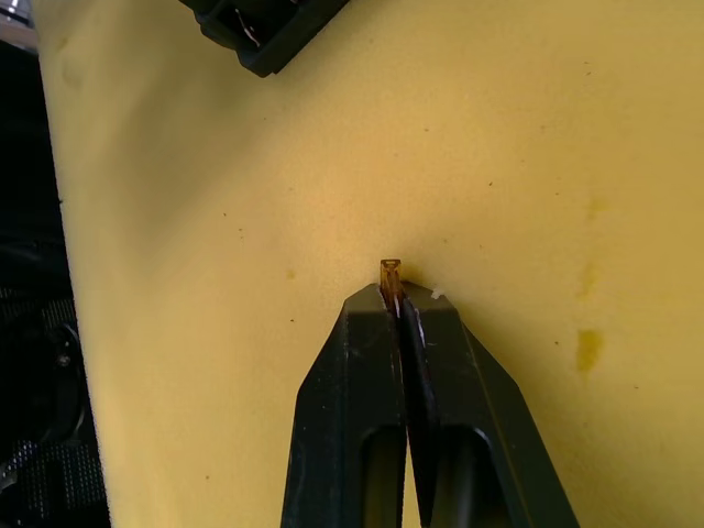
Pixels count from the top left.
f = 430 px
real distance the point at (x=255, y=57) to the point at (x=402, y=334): 0.083 metres
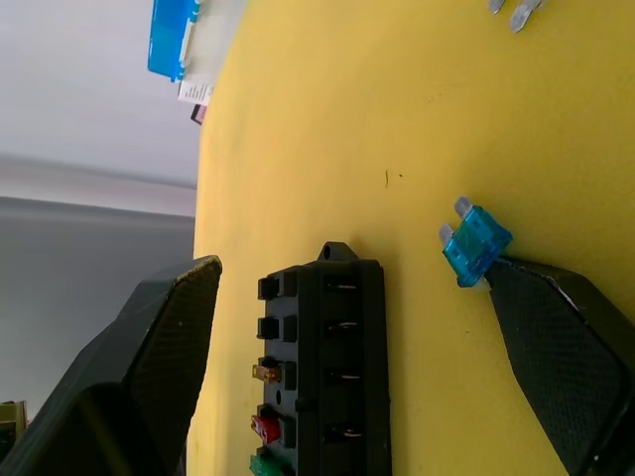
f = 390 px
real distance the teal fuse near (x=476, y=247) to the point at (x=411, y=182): 0.044 metres
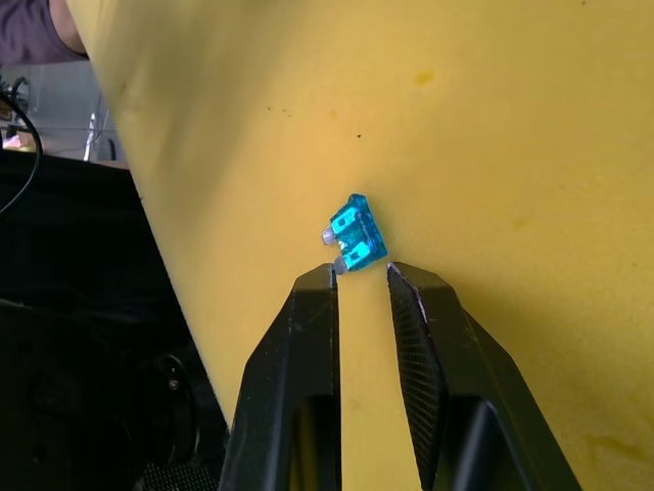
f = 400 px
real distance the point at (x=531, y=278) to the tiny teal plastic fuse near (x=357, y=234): 0.047 metres
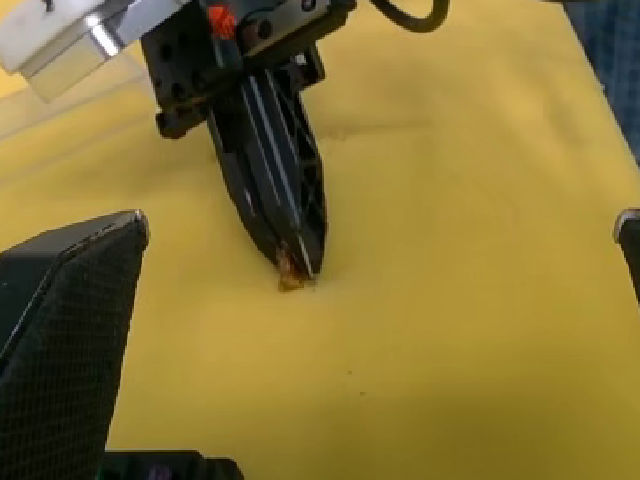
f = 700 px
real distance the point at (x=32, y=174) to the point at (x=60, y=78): 0.116 metres
